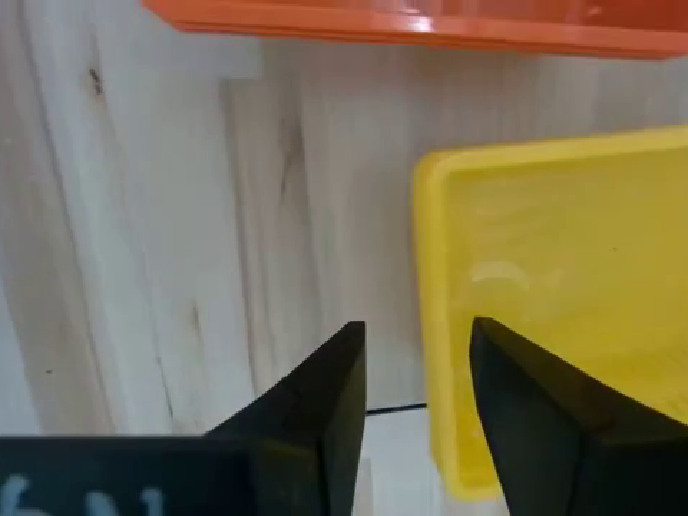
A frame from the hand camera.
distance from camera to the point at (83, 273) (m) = 0.24
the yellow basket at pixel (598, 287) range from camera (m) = 0.23
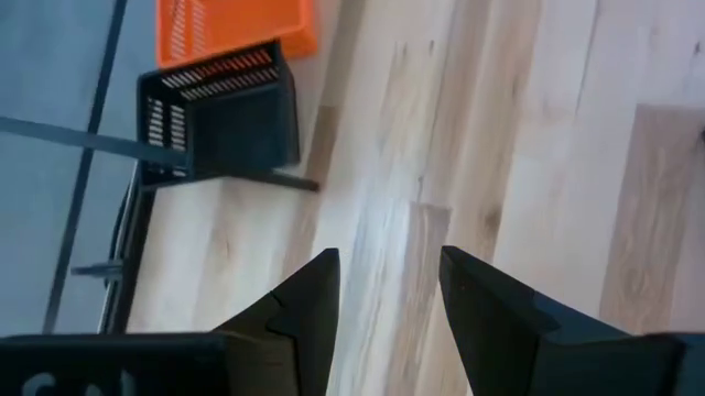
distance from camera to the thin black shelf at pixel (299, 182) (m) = 0.34
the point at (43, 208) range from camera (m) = 1.70
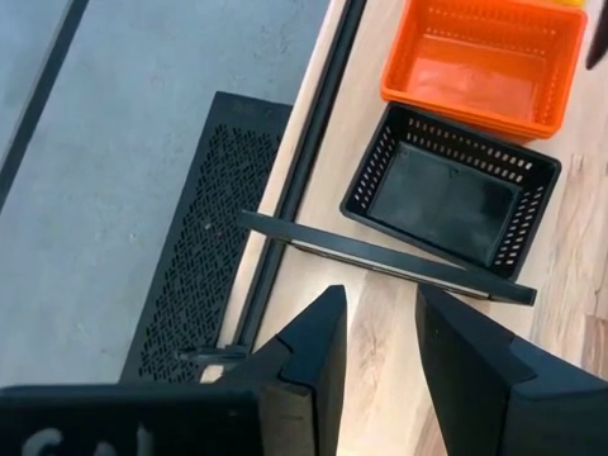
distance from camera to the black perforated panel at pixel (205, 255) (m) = 0.79
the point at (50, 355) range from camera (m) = 1.48
